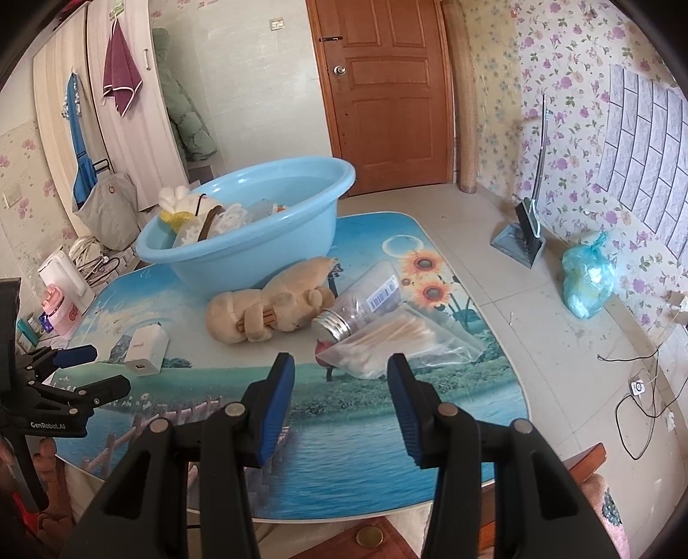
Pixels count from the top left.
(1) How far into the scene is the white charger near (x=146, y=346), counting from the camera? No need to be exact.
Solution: approx. 196 millimetres
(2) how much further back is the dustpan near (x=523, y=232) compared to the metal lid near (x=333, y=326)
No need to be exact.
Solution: approx. 900 millimetres
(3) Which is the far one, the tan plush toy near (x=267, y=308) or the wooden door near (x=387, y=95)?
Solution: the wooden door
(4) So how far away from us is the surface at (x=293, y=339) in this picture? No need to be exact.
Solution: approx. 218 millimetres
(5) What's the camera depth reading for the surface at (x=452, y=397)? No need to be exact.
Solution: approx. 157 millimetres
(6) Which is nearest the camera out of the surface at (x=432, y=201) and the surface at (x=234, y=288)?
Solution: the surface at (x=234, y=288)
